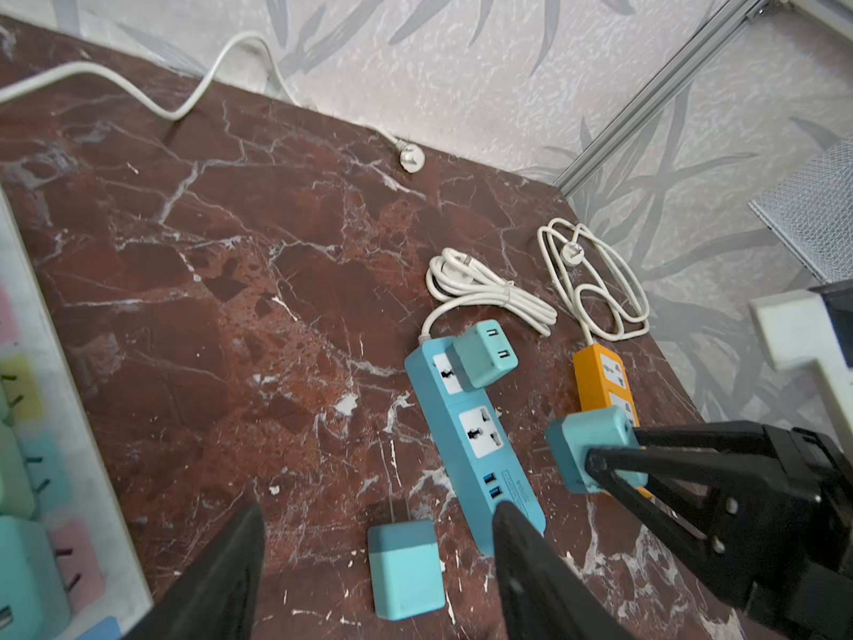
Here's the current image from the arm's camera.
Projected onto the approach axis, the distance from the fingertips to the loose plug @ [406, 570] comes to 0.069 m.
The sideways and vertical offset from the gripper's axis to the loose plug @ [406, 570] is 0.017 m to the right and 0.141 m down.
